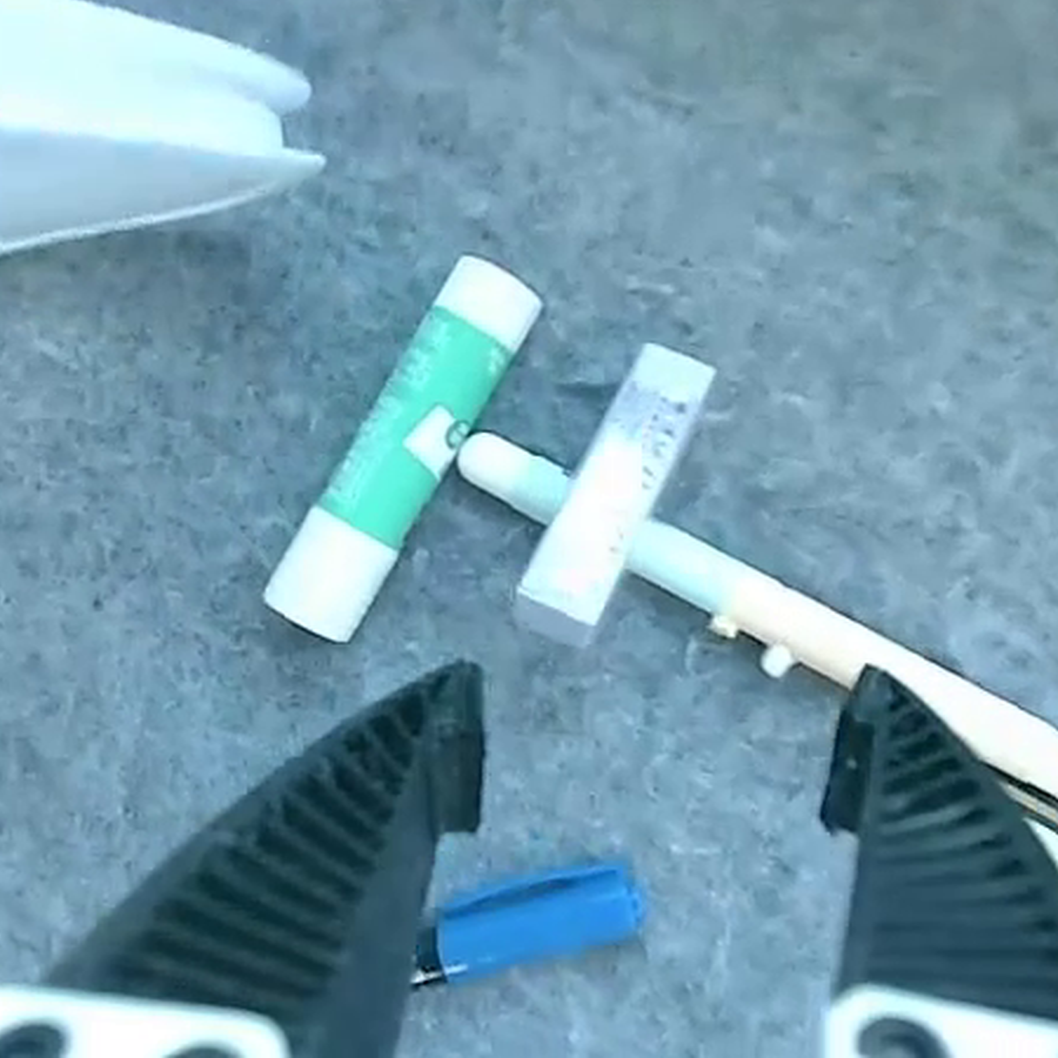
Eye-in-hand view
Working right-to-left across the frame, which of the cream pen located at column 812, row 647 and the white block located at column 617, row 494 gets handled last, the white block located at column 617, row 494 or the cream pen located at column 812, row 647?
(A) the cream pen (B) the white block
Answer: (B) the white block
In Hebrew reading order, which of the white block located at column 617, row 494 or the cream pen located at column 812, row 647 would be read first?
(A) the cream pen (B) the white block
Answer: (A) the cream pen
